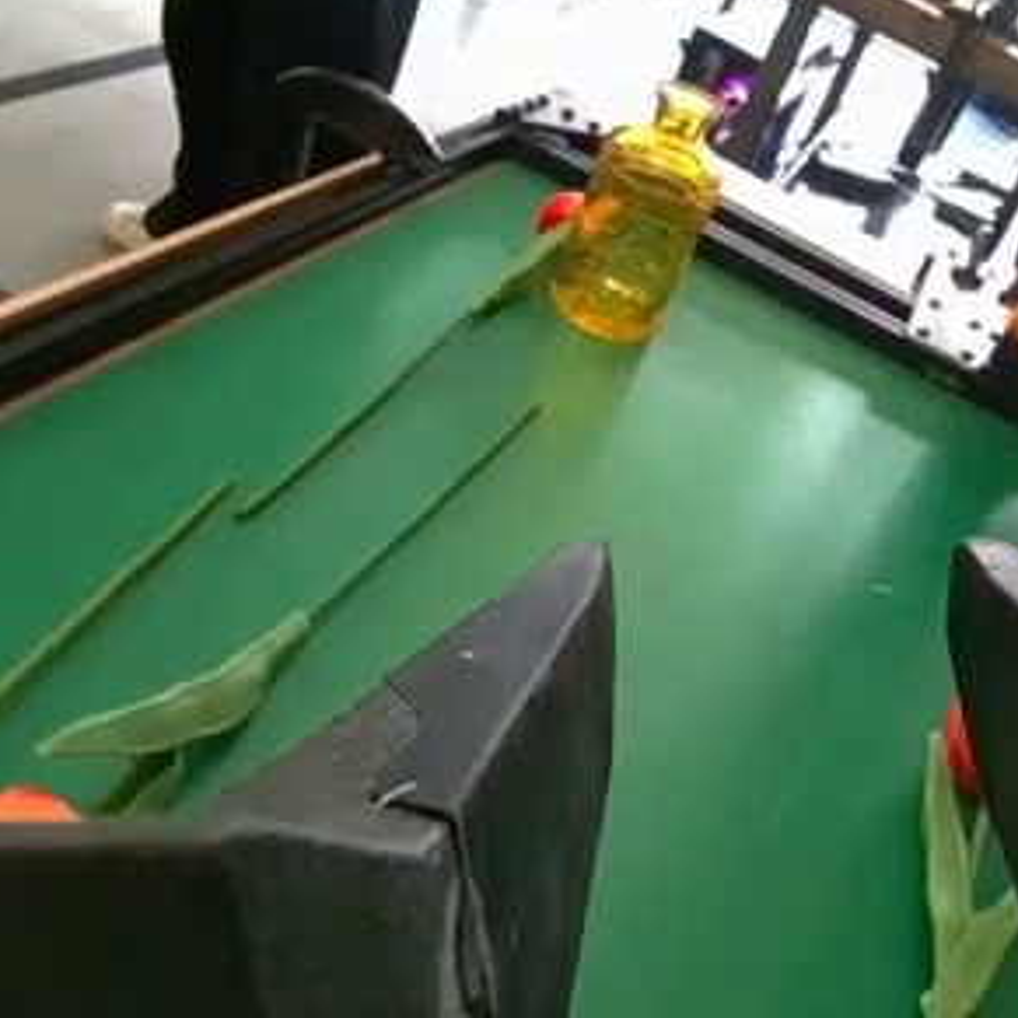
Suppose this photo were printed on window glass so it reads correctly from indoors. Seen from outdoors, is the yellow vase to the right or left of the narrow leaf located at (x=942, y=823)?
=> right
Working right-to-left across the frame, which of the narrow leaf and the yellow vase gets handled last, the narrow leaf or the yellow vase?
=> the yellow vase
Cropping away the lower part of the picture bit by bit, which of the yellow vase or the narrow leaf is the last to remain?
=> the yellow vase
